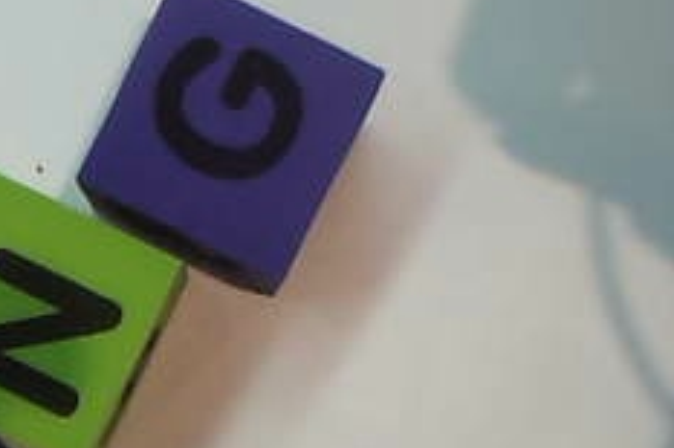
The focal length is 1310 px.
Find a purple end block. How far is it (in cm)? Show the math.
Position in the image: (229, 131)
Edge pixels: (123, 85), (328, 186)
Apparent size = sqrt((328 - 123)^2 + (186 - 85)^2) = 229 px
True size: about 4.8 cm
Depth = focal length * true size / apparent size = 1310 * 4.8 / 229 = 27.5 cm
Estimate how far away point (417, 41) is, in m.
0.328
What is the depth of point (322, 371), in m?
0.321
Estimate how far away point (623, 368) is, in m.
0.320
